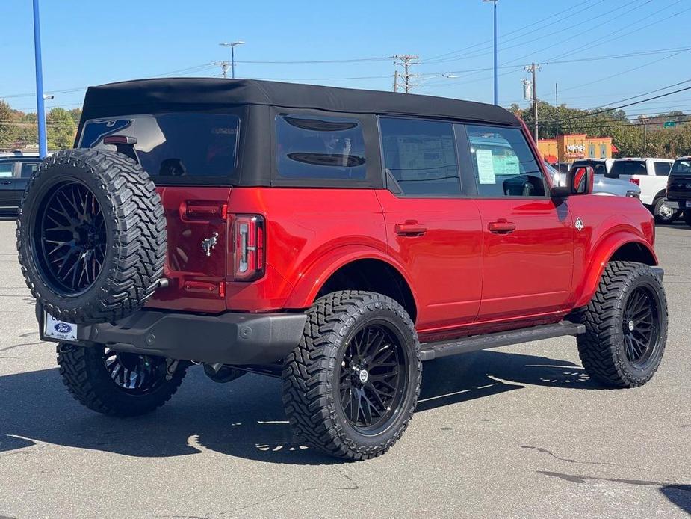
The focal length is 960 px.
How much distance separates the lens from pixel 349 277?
579 cm

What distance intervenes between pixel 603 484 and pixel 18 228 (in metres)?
3.45

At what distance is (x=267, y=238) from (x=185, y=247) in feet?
1.63

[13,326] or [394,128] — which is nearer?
[394,128]

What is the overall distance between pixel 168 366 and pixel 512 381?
2.87 metres

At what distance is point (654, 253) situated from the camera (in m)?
7.68

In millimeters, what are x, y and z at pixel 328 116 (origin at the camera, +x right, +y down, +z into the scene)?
(-100, -834, 5566)

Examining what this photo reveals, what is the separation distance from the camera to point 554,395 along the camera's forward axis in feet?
23.1

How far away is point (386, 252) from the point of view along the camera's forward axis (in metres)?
5.54

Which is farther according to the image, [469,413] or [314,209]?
[469,413]

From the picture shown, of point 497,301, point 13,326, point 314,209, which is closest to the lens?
point 314,209

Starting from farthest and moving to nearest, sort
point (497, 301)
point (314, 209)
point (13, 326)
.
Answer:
point (13, 326), point (497, 301), point (314, 209)

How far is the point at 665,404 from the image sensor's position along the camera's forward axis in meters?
6.65

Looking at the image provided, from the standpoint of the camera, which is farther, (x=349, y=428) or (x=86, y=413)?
(x=86, y=413)

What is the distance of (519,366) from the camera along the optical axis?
323 inches

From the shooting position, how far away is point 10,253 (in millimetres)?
17938

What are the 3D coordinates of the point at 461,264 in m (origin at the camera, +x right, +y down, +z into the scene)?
(0.74, 0.03, 6.08)

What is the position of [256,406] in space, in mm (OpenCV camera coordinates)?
(-618, 1020, 6637)

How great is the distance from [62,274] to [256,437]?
5.05 ft

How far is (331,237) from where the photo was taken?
17.1 ft

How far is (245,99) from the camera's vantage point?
5.19 meters

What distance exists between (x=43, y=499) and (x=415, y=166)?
9.63ft

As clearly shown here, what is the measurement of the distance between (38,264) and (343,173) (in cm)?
178
